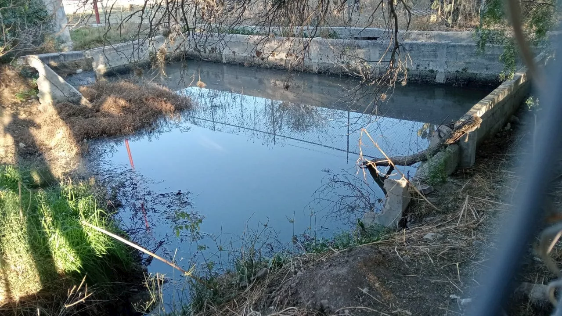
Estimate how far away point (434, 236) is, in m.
3.72
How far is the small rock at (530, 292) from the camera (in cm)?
219.7
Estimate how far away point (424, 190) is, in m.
4.78
